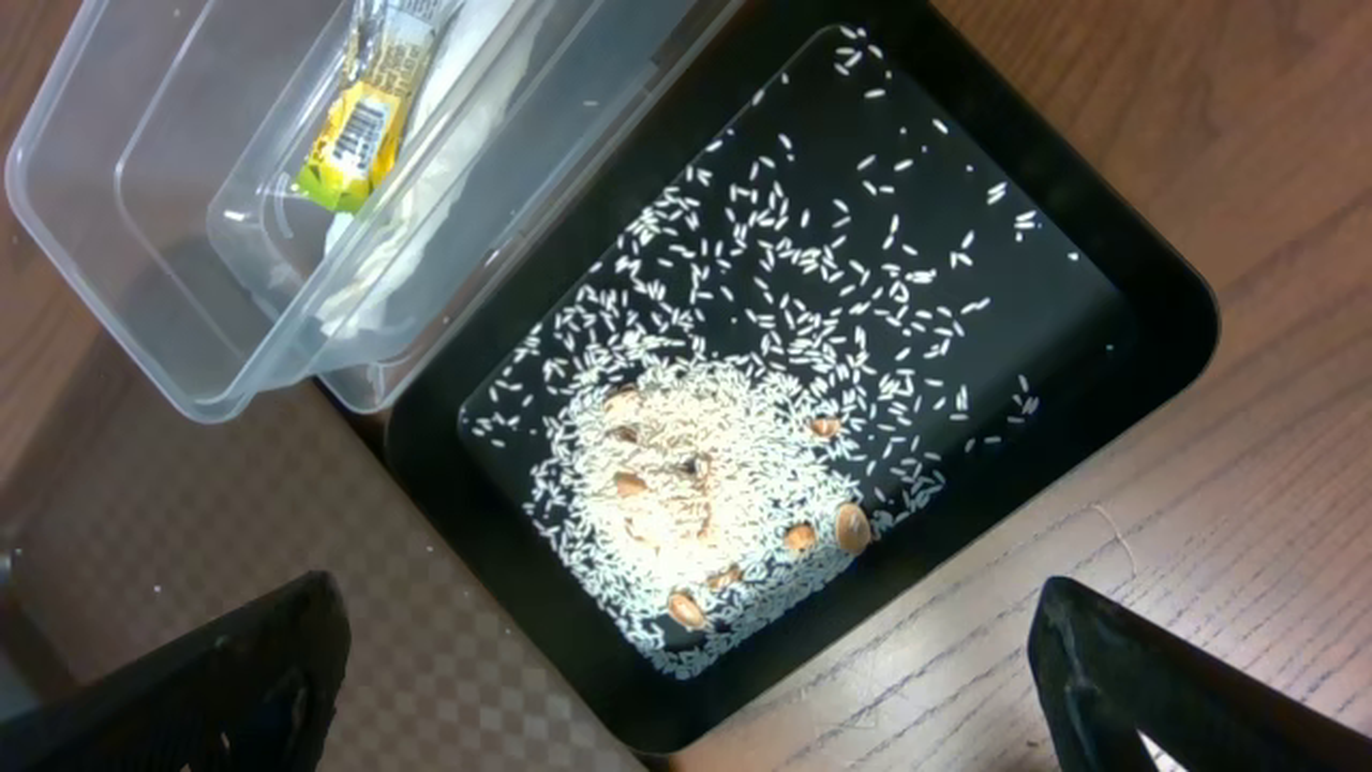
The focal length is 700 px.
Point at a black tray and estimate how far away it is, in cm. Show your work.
Position in the image: (654, 708)
Opposite edges: (500, 599), (1044, 127)
Size in pixels = sqrt((1044 - 500)^2 + (599 - 127)^2) = 720 px
Real size ≈ 29.3 cm
Depth = focal length * real size / size in pixels = 700 * 29.3 / 720 = 28.5 cm
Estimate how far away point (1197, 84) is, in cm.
23.2
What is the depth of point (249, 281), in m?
0.307
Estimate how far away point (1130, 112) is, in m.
0.238
